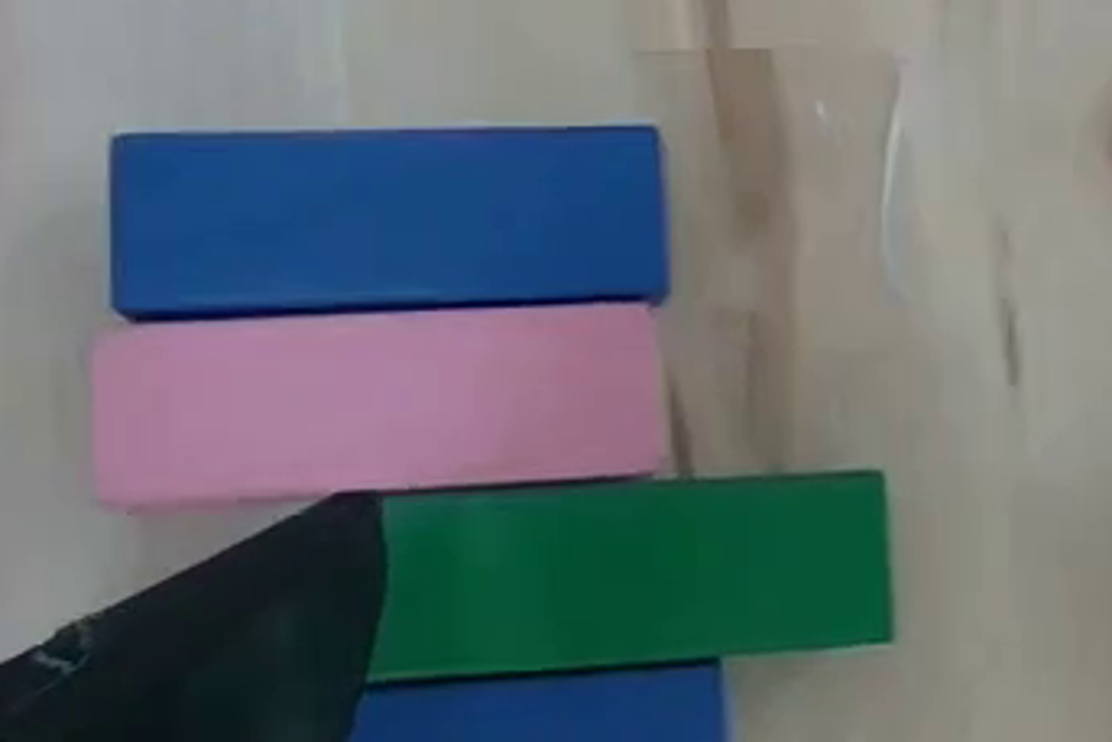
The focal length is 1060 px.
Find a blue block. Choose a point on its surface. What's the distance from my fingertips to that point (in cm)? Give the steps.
Where the fingertips would meet: at (793, 545), depth ≈ 10.9 cm
Blue block: at (332, 221), depth ≈ 14.2 cm
Ahead = object depth - fingertip depth = 14.2 - 10.9 = 3.3 cm
Right of the fingertips ≈ -5.9 cm
Down from the fingertips ≈ -3.8 cm
Straight-line distance = √(ahead² + right² + down²) = √(3.3² + (-5.9)² + (-3.8)²) = 7.8 cm
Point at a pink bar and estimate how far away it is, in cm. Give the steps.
Position in the image: (303, 406)
Edges: (95, 419), (662, 389)
Span in the image = √((662 - 95)² + (419 - 389)²) = 568 px
Real span ≈ 7.4 cm
Depth = focal length · real span / span in the image = 1060 · 7.4 / 568 = 13.8 cm
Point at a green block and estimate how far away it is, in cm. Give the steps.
Position in the image: (614, 571)
Edges: (622, 485), (632, 663)
Span in the image = √((632 - 622)² + (663 - 485)²) = 178 px
Real span ≈ 2.4 cm
Depth = focal length · real span / span in the image = 1060 · 2.4 / 178 = 14.3 cm
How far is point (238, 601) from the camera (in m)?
0.079
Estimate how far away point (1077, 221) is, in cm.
17.4
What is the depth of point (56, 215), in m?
0.150
